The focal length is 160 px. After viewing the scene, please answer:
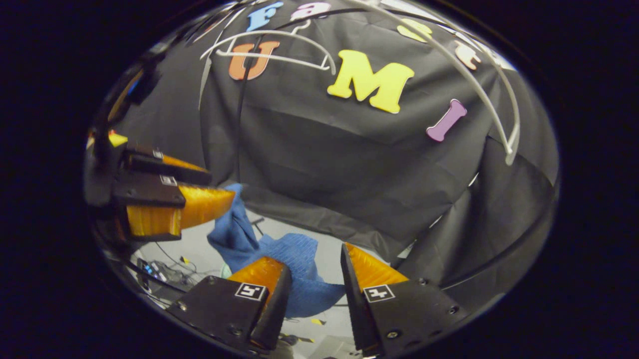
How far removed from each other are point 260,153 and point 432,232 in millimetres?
1227

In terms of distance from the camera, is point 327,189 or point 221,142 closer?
point 221,142

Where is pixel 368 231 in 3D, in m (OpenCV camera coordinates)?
(0.395, 0.444, 1.207)

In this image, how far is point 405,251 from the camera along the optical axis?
3.557 ft

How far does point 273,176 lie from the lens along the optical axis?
96.8 centimetres

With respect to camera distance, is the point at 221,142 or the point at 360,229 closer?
the point at 221,142

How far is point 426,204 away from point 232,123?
4.067 feet

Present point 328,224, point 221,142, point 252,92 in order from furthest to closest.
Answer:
point 328,224
point 221,142
point 252,92

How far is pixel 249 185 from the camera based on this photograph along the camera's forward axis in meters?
1.033

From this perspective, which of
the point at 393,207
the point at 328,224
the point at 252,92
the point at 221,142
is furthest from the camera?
the point at 328,224

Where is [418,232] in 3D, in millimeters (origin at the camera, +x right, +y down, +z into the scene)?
(713, 405, 942)

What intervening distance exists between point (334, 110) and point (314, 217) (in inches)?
33.05

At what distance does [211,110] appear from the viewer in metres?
0.580

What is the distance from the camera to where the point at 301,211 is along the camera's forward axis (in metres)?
1.143

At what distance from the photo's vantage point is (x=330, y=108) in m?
0.686

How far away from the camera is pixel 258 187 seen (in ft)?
3.462

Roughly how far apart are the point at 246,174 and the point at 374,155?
796 mm

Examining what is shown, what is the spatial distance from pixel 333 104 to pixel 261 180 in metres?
0.689

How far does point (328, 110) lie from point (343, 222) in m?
0.902

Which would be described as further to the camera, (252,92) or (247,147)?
(247,147)

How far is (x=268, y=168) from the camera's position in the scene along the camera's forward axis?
920 millimetres

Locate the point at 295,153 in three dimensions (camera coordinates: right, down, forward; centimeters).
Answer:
(-13.4, -18.6, 85.0)

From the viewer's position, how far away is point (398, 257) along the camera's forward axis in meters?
1.126
